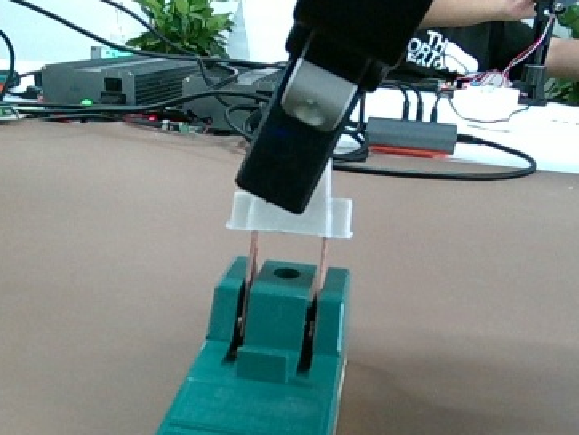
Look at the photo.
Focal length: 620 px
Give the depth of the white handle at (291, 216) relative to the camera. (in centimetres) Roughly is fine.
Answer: It's 20 centimetres away.
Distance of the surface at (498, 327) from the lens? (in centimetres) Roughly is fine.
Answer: I'd say 29 centimetres.
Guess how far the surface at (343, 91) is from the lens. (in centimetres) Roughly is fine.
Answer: Estimated at 17 centimetres.
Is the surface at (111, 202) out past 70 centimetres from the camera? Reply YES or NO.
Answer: NO
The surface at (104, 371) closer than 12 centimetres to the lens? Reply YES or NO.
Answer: NO
